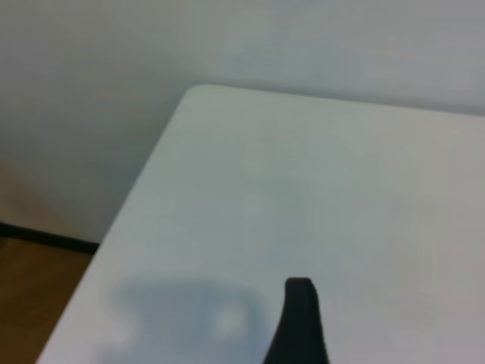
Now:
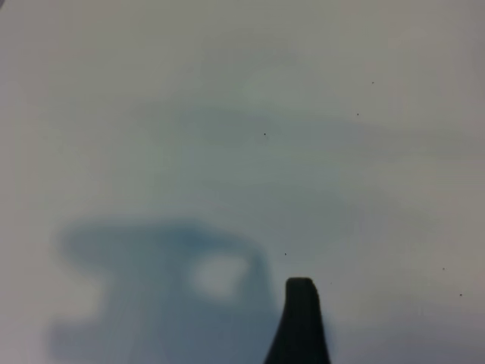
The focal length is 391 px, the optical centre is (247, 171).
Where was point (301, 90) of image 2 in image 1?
[353, 267]
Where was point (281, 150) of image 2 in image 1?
[336, 320]
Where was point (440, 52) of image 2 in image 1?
[473, 240]
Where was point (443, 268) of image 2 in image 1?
out of view
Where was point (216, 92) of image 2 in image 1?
[286, 263]
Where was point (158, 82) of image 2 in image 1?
[242, 252]
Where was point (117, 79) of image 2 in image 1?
[213, 247]
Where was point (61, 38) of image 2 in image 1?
[175, 211]
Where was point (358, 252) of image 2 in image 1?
out of view
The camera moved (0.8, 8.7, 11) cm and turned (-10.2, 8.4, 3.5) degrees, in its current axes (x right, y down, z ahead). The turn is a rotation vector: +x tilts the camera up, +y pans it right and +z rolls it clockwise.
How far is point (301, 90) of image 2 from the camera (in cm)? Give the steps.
In image 1: (353, 267)
Lens distortion: small
Corrected for the turn = (353, 267) rotated by (10.2, -8.4, -3.5) degrees = (295, 189)
Disparity in y = 189 - 90 = 99 px
Pixels from centre = 189 - 171 = 18 px
Depth = (focal length * move down - pixels from centre * move ahead) / disparity = (391 * 8.7 - 18 * 11) / 99 = (3401.7 - 198) / 99 = 3203.7 / 99 = 32.4 cm
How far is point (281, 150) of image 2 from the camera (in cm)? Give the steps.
In image 1: (336, 320)
Lens distortion: small
Corrected for the turn = (336, 320) rotated by (10.2, -8.4, -3.5) degrees = (281, 239)
Disparity in y = 239 - 150 = 89 px
Pixels from centre = 239 - 171 = 68 px
Depth = (focal length * move down - pixels from centre * move ahead) / disparity = (391 * 8.7 - 68 * 11) / 89 = (3401.7 - 748) / 89 = 2653.7 / 89 = 29.8 cm
